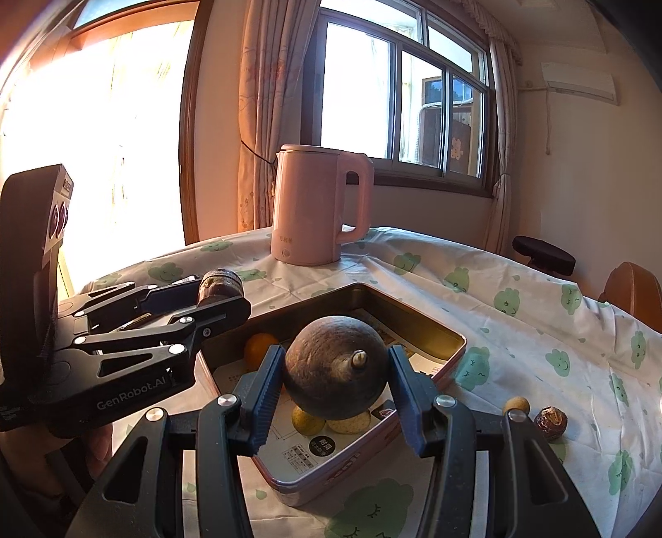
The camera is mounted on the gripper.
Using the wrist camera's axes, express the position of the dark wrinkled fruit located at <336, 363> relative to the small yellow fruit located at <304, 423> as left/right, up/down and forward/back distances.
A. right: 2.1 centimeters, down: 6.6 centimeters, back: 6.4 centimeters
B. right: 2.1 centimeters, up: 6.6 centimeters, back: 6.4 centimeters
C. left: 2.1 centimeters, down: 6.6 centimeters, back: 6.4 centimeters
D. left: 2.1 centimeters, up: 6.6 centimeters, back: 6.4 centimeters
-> B
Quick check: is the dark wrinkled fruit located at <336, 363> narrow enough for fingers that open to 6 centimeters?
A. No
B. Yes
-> B
